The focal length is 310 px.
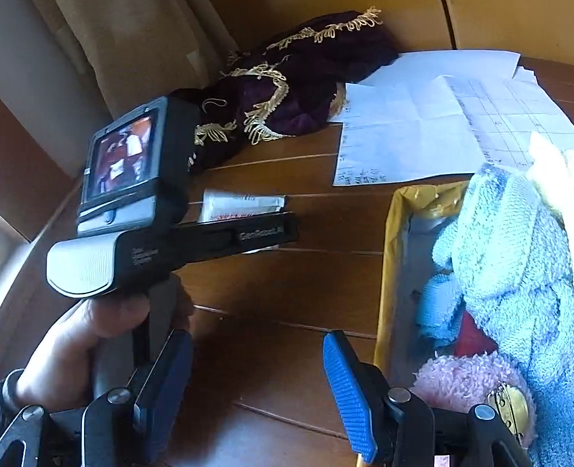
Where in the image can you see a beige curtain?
(108, 2)

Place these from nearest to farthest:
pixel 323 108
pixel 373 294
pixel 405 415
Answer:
1. pixel 405 415
2. pixel 373 294
3. pixel 323 108

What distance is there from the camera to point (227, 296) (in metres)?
0.240

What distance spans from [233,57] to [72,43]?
0.980 ft

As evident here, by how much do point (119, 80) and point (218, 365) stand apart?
1.160ft

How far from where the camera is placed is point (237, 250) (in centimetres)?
17.2

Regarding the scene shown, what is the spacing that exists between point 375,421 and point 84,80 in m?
0.496

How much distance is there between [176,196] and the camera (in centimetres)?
14.9

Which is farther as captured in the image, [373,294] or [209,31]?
[209,31]

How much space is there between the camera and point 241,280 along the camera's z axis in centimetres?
24.6

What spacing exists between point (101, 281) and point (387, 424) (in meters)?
0.117

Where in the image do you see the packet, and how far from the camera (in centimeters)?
[243, 205], 30.8 centimeters

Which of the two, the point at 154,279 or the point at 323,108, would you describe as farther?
the point at 323,108

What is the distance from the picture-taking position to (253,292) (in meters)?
0.234

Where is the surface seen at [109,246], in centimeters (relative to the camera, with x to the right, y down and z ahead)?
(-7.2, 0.4, 11.1)

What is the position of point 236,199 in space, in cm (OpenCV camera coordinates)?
(-5.2, -3.6, 32.0)

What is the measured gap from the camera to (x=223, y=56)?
50.7cm

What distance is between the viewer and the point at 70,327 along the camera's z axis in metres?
0.118

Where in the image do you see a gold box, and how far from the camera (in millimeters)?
[390, 273], 147 millimeters

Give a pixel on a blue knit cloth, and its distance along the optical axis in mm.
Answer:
(518, 273), 86 mm

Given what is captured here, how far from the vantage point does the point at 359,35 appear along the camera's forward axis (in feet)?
1.263
